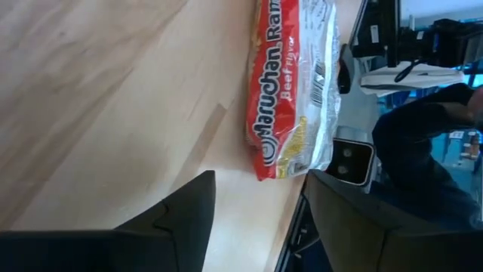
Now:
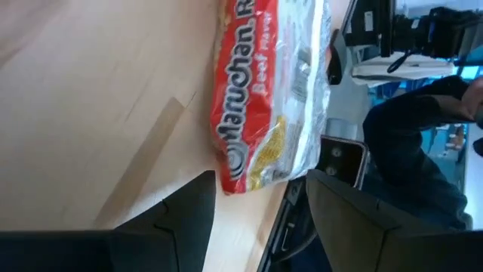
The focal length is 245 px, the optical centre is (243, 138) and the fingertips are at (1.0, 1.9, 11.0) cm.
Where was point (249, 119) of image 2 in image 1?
[278, 119]
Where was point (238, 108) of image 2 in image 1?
[269, 111]
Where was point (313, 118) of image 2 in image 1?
[327, 120]
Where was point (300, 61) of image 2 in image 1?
[317, 74]
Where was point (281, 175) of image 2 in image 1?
[301, 168]
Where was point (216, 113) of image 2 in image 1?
[252, 115]
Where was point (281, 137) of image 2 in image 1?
[302, 135]
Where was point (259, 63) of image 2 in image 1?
[285, 75]
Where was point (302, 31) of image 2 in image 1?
[317, 50]
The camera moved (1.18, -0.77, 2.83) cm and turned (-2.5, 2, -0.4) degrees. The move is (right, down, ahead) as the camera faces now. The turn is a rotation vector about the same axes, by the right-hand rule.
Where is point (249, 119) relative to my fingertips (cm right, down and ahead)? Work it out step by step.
Match in image 1: (278, 119)
Lens distortion: small
Corrected for the turn = (278, 119) rotated by (2.5, -2, 0.4) degrees = (270, 109)
Parallax in x = 270 - 249 = 21 px
Pixels from centre = 270 - 243 = 27 px
Depth = (focal length * move right - pixels from centre * move ahead) / parallax = (245 * 1.18 - 27 * 2.83) / 21 = (289.1 - 76.41) / 21 = 212.69 / 21 = 10.1 cm
Right of the camera = (x - centre x) * depth / focal length = (249 - 243) * 10.1 / 245 = 0.2 cm
Down from the camera = (y - centre y) * depth / focal length = (119 - 138) * 10.1 / 245 = -0.8 cm
From the fingertips = (right, down, depth) - fingertips = (0.2, -0.8, 10.1) - (1.0, 1.9, 11.0) = (-0.8, -2.7, -0.9) cm
If I closed now, would that point be between the fingertips? no
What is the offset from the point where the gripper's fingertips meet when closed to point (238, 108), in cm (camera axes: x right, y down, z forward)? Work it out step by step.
Match in image 1: (269, 111)
Lens distortion: small
Corrected for the turn = (269, 111) rotated by (2.5, -2, 0.4) degrees = (261, 100)
Parallax in x = 261 - 238 = 23 px
Pixels from centre = 261 - 243 = 18 px
Depth = (focal length * move right - pixels from centre * move ahead) / parallax = (245 * 1.18 - 18 * 2.83) / 23 = (289.1 - 50.94) / 23 = 238.16 / 23 = 10.4 cm
Right of the camera = (x - centre x) * depth / focal length = (238 - 243) * 10.4 / 245 = -0.2 cm
Down from the camera = (y - centre y) * depth / focal length = (108 - 138) * 10.4 / 245 = -1.3 cm
From the fingertips = (right, down, depth) - fingertips = (-0.2, -1.3, 10.4) - (1.0, 1.9, 11.0) = (-1.2, -3.2, -0.6) cm
If I closed now, would that point be between the fingertips? no
